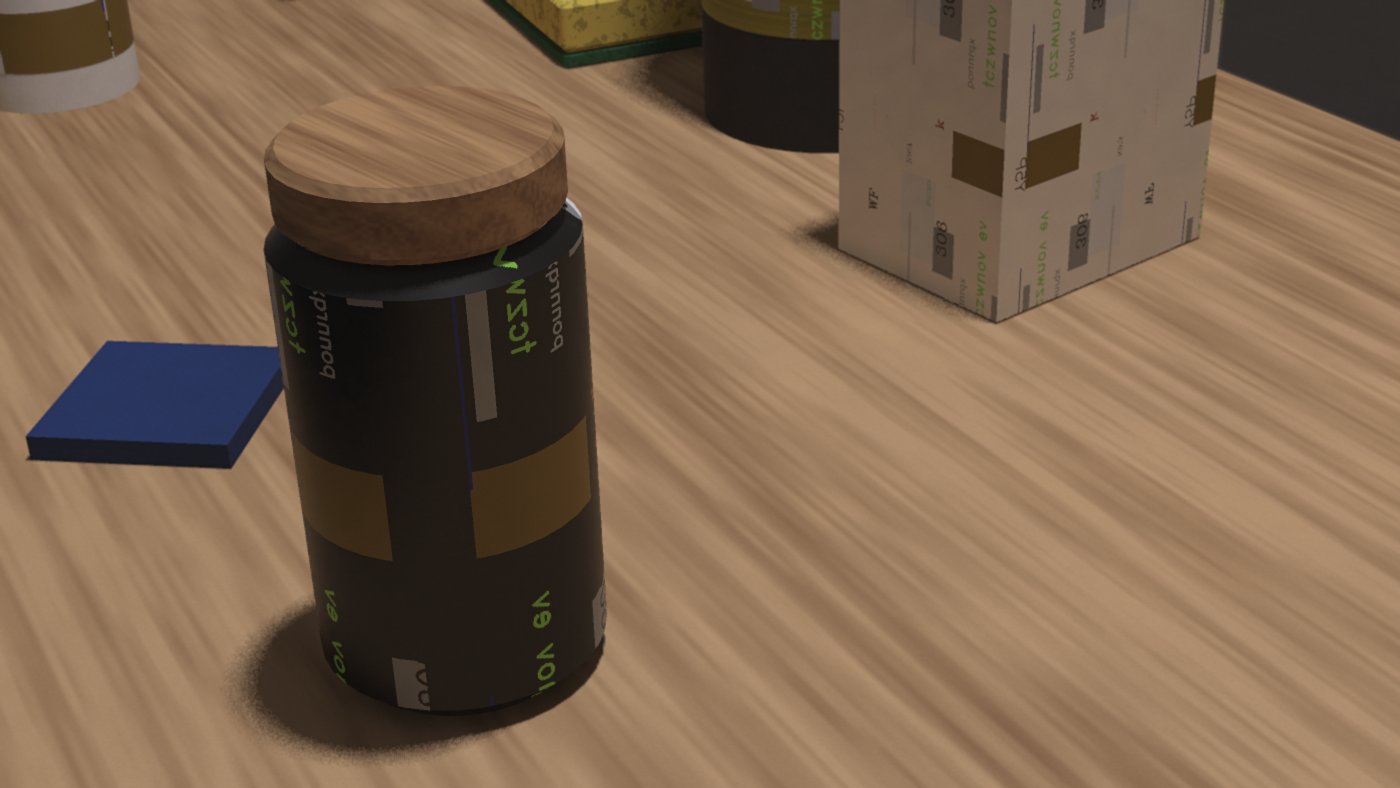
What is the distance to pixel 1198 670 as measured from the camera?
413 millimetres

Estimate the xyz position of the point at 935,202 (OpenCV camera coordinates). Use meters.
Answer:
(0.066, -0.054, 0.559)

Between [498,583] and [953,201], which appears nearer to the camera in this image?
[498,583]

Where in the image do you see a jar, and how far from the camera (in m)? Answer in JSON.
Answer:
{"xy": [439, 393], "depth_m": 0.364}

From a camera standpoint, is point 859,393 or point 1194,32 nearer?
point 859,393

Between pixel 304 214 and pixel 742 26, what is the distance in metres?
0.33

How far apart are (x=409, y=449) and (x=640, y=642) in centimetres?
8.3

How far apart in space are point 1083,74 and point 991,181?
39 millimetres

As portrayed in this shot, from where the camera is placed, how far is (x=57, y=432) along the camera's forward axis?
501mm

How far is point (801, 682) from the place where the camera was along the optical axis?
1.356 ft

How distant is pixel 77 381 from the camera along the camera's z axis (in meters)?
0.53

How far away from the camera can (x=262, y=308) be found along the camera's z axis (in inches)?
22.73

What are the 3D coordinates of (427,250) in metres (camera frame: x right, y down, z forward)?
(-0.048, -0.026, 0.353)

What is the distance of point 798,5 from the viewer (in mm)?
647

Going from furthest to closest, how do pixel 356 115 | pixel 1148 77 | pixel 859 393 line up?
1. pixel 1148 77
2. pixel 859 393
3. pixel 356 115

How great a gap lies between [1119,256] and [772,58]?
0.477 feet

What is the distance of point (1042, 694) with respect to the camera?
407 millimetres

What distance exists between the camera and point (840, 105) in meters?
0.58
